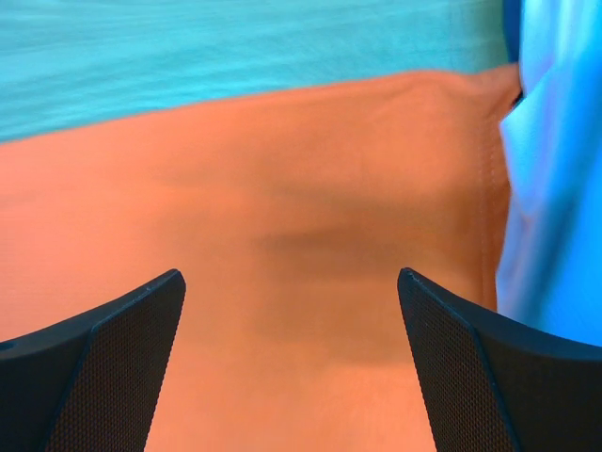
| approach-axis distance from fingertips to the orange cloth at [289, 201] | 58 mm |
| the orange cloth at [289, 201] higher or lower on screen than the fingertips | higher |
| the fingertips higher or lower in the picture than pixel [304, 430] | higher |
